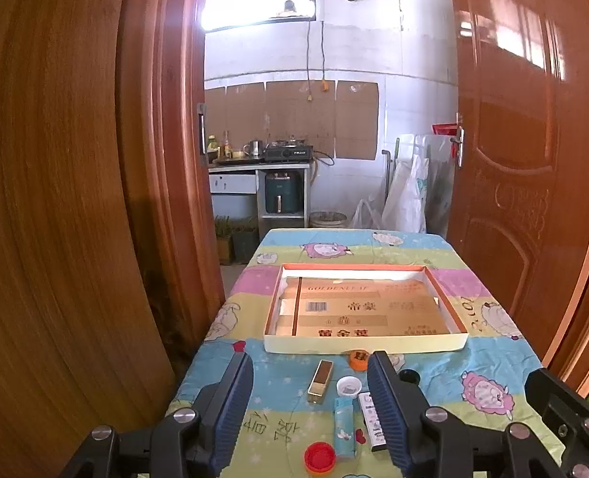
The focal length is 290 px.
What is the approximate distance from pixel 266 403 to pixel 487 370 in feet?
1.028

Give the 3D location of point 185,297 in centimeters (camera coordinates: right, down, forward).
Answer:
(-16.0, 8.1, 40.1)

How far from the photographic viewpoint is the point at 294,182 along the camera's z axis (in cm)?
202.8

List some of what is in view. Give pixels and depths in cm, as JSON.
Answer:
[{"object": "round red-orange plastic cap", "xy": [320, 459], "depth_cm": 21.8}, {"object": "gold rectangular metal bar", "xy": [320, 381], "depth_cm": 32.0}]

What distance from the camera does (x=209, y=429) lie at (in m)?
0.067

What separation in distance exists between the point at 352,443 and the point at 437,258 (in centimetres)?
57.8

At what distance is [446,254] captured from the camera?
71.5 cm

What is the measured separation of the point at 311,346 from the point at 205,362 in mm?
152

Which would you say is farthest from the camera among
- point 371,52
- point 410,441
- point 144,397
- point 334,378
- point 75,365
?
point 371,52

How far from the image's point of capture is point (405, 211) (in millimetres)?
1654

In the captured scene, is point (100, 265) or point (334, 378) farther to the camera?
point (334, 378)

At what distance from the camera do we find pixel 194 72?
0.375 metres

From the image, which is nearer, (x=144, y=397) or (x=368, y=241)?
(x=144, y=397)

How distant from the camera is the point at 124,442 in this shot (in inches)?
2.38

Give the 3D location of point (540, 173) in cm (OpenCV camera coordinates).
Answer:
(68.3, -22.0, 59.5)

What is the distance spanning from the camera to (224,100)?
89.03 inches

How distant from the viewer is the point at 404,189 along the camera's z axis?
64.35 inches

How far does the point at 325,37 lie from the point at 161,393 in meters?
2.564
